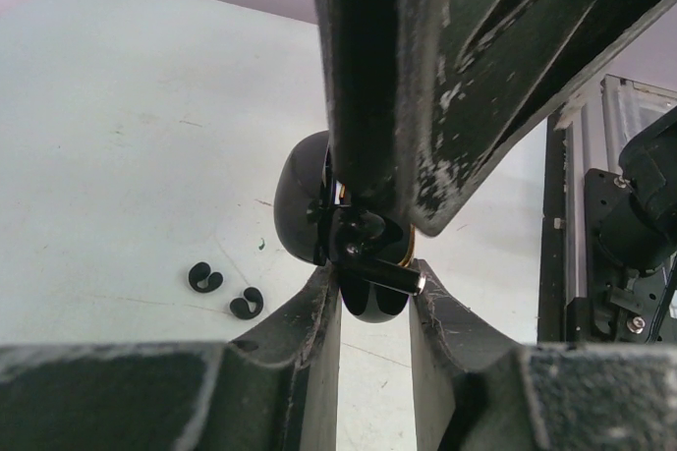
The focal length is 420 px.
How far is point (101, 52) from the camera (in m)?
0.507
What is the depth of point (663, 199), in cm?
31.3
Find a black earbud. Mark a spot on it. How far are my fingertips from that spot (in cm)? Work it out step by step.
Where the fingertips would meet: at (380, 266), depth ≈ 14.9 cm
Black earbud: at (205, 281), depth ≈ 34.7 cm
Ahead = object depth - fingertip depth = 34.7 - 14.9 = 19.8 cm
Right of the fingertips ≈ -14.7 cm
Down from the fingertips ≈ 3.6 cm
Total distance = √(ahead² + right² + down²) = √(19.8² + (-14.7)² + 3.6²) = 24.9 cm
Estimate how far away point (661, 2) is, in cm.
8.7
